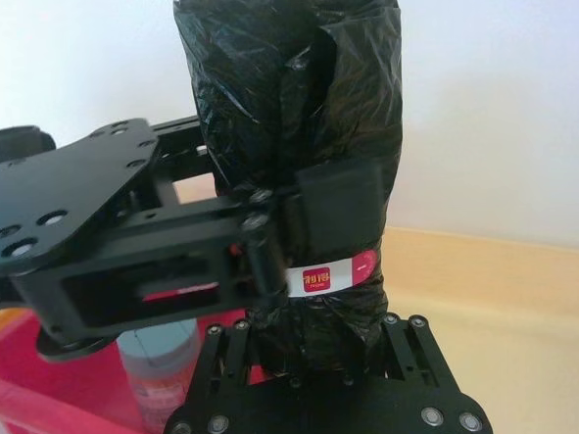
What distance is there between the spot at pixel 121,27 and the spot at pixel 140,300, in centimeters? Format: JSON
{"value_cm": 43.4}
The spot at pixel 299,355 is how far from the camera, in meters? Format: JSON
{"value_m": 0.125}
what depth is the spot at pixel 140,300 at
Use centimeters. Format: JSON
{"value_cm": 7.8}
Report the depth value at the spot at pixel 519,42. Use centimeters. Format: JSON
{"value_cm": 31.0}
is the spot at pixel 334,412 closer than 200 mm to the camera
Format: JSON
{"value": true}
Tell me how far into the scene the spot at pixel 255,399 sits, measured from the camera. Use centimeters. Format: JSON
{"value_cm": 11.0}
